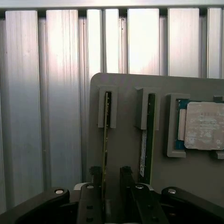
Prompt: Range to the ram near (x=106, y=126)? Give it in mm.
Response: 150

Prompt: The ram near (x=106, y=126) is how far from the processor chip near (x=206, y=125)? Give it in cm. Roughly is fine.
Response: 9

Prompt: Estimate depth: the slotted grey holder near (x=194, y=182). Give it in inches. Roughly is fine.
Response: 7

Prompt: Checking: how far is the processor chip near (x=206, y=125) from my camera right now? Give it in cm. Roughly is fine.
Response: 17

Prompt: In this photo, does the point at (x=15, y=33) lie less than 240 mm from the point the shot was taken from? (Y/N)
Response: Y.

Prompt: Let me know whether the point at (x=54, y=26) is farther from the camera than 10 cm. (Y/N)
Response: Y.

